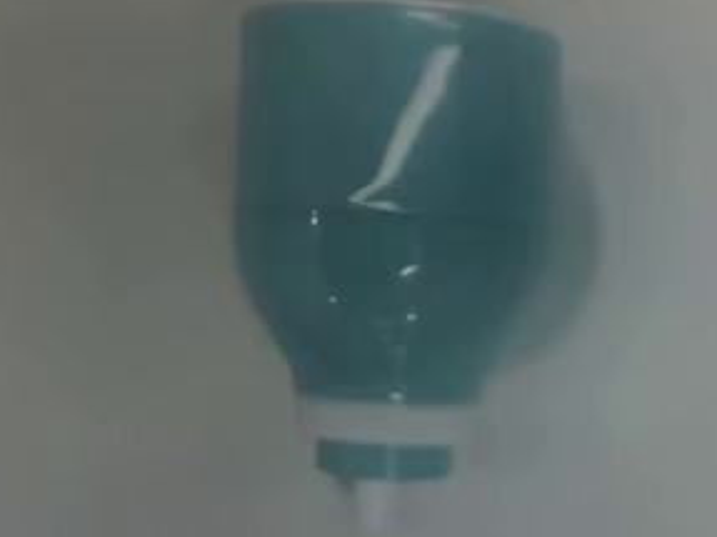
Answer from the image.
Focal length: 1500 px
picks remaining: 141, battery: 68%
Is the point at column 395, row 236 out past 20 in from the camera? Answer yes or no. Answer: No.
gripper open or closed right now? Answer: Can't tell, no gripper fingers are visible in the photo.
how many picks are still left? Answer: There are 141 picks remaining.
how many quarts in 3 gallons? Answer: 12 quarts
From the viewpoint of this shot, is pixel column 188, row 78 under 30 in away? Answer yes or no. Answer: Yes.
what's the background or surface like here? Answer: It's a plain, pale grey surface with no clear markings.
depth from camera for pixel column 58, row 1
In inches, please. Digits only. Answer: 14.8
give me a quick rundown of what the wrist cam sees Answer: A glossy teal object, shaped like an upside-down bottle, fills the middle of the frame. It narrows toward a white band, a smaller teal band and a pale tip at the bottom. The background is plain grey and the image is dim and blurry.
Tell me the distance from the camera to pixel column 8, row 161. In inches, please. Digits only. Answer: 14.8
